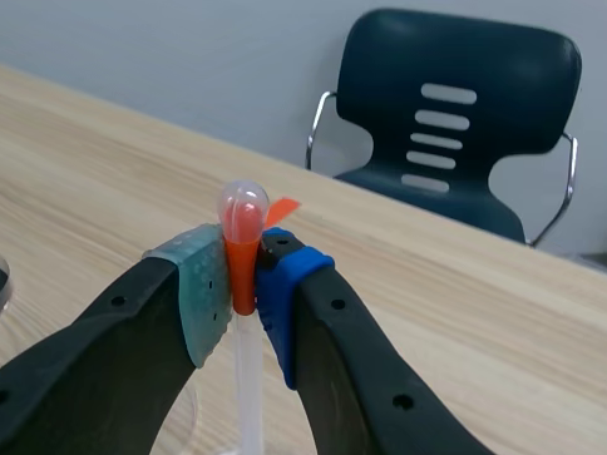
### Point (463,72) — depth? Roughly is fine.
38 in

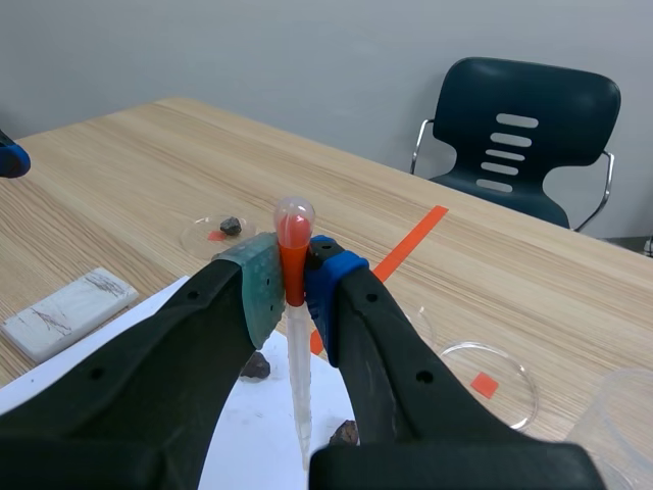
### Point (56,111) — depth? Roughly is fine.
45 in

